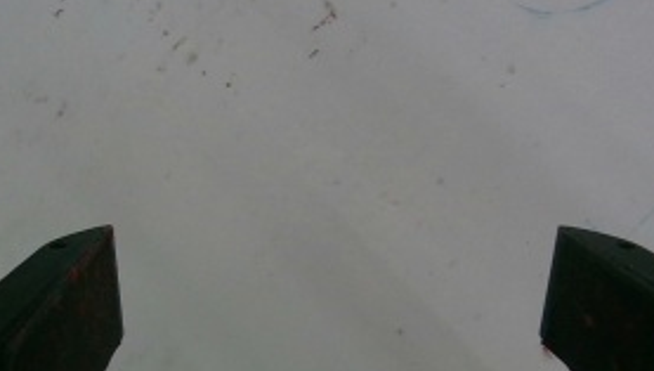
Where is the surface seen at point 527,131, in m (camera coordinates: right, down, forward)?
(0.087, -0.023, 0.234)

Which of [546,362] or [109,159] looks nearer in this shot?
[546,362]

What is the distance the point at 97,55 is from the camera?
0.837 ft

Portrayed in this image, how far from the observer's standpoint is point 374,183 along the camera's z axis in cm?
23.3

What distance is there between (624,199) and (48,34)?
11.17 inches

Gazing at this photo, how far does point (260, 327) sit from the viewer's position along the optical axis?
8.74 inches

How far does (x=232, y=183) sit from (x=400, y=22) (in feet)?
0.35

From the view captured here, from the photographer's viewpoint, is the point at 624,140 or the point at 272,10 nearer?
the point at 624,140

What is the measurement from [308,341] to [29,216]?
5.88 inches

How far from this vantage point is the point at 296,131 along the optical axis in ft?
0.79

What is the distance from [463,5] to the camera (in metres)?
0.25

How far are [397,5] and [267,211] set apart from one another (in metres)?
0.11

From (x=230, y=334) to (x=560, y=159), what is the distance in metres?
0.16

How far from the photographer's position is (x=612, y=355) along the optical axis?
0.275 ft

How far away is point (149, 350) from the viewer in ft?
0.73

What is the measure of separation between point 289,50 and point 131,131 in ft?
0.28

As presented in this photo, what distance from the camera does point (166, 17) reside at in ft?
0.84

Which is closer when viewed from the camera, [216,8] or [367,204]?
[367,204]

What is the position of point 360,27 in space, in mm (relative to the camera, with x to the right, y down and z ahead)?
(15, -74, 250)

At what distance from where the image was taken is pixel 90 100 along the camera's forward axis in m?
0.25

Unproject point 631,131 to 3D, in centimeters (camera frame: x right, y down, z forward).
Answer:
(12.9, -2.2, 23.1)
